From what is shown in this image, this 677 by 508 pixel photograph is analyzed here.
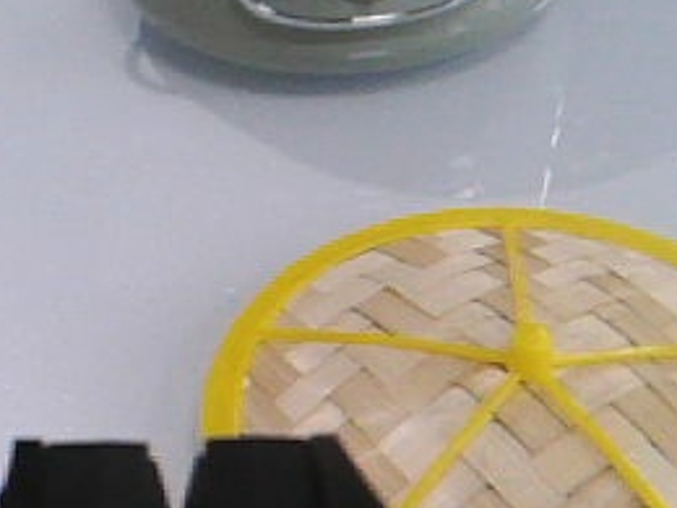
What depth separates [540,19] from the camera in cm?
68.2

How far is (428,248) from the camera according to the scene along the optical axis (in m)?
0.50

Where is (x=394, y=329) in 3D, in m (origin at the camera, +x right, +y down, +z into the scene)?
(0.019, 0.026, 0.456)

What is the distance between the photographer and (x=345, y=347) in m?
0.45

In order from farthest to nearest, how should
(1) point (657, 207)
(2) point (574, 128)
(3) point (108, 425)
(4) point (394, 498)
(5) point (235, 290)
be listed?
(2) point (574, 128) > (1) point (657, 207) > (5) point (235, 290) > (3) point (108, 425) > (4) point (394, 498)

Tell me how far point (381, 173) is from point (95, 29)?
0.667ft

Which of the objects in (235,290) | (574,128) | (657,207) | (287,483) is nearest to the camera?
(287,483)

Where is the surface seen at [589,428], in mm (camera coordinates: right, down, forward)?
(76, 54, 416)

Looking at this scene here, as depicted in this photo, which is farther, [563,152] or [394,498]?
[563,152]

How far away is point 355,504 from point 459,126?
0.51 metres

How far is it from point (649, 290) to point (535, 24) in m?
0.24

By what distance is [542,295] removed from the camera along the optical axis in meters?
0.47

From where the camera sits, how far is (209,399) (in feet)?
1.48

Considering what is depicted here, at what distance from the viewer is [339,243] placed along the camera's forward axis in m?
0.51

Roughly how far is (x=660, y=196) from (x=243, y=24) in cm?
19.8

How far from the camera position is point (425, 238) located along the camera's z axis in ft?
1.68

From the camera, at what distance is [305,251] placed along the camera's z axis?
0.54 meters

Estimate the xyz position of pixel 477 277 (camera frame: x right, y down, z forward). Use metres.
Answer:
(0.050, 0.008, 0.480)

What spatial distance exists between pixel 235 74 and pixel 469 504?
0.31m

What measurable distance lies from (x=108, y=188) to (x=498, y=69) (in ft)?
0.68

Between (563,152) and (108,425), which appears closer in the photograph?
(108,425)

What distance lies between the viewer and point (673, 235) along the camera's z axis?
54.8 centimetres

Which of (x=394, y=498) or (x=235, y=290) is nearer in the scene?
(x=394, y=498)
